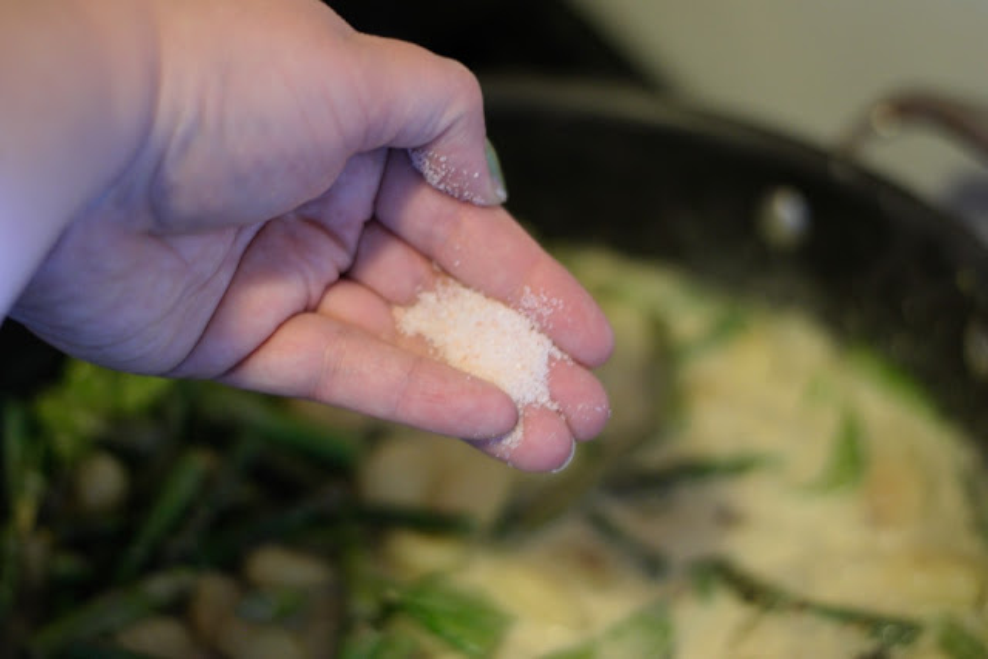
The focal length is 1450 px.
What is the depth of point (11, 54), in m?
0.257
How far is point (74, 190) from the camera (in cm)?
26.4
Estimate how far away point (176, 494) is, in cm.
38.8
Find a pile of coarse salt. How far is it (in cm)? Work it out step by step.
Position in the image: (485, 343)
Edges: (419, 295), (558, 406)
Span in the image = √((558 - 419)² + (406 - 295)²) = 178 px
Physical span ≈ 4.0 cm
Distance = focal length · physical span / span in the image = 1450 · 4.0 / 178 = 32.6 cm
